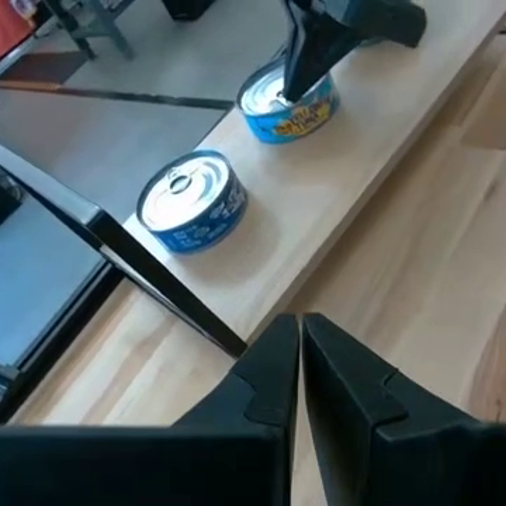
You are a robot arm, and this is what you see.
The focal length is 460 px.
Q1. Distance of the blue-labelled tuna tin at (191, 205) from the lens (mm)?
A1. 346 mm.

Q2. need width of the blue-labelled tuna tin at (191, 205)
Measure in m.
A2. 0.08 m.

